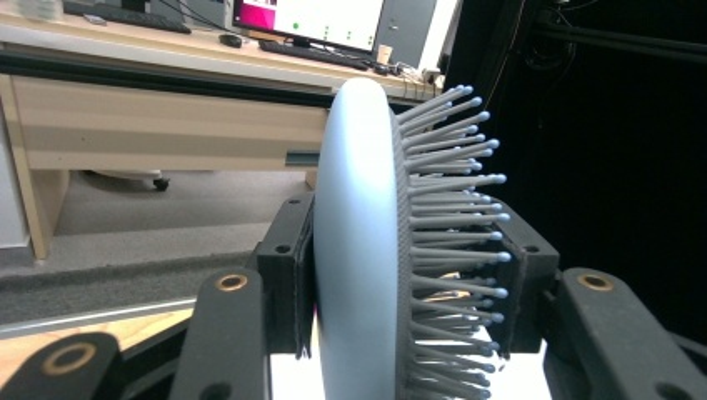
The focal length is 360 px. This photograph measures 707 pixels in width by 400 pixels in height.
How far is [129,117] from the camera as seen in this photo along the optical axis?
1107 millimetres

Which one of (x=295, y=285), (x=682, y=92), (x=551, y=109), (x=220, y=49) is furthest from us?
(x=551, y=109)

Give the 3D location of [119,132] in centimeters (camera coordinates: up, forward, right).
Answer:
(21.0, 111.9, -73.3)

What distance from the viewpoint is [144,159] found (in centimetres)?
119.5

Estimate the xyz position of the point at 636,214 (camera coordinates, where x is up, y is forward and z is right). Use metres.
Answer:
(-0.040, 1.014, 0.796)

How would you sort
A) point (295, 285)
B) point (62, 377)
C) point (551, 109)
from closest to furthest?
point (62, 377)
point (295, 285)
point (551, 109)

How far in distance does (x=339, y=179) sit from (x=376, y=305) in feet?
0.086

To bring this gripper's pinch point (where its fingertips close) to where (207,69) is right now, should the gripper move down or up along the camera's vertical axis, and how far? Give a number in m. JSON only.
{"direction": "up", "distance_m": 0.402}

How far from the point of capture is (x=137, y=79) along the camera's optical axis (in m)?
0.788

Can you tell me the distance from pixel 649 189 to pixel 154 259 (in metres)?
1.592

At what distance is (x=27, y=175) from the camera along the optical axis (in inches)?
41.64

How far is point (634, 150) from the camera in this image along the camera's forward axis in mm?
1005

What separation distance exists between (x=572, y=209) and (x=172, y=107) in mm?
1333

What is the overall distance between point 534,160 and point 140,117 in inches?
52.49

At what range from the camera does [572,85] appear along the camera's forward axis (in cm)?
115.8

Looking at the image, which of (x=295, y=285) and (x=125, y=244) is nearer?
(x=295, y=285)

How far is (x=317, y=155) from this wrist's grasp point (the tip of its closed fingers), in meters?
1.382

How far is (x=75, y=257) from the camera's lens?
1.235m

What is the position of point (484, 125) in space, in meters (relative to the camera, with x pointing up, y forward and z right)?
(0.266, 1.292, 0.464)

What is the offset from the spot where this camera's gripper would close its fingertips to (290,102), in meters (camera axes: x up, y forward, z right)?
(0.267, 0.848, -0.178)

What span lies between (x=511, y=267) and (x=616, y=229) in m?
1.234

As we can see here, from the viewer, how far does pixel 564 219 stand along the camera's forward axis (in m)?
1.208

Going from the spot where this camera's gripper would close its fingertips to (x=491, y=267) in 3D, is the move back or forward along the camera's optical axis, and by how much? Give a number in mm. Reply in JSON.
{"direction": "back", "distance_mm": 29}

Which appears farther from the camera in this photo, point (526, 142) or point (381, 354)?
point (526, 142)

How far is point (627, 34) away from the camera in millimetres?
966

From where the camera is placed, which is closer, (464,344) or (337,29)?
(464,344)

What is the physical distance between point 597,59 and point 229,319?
133.6cm
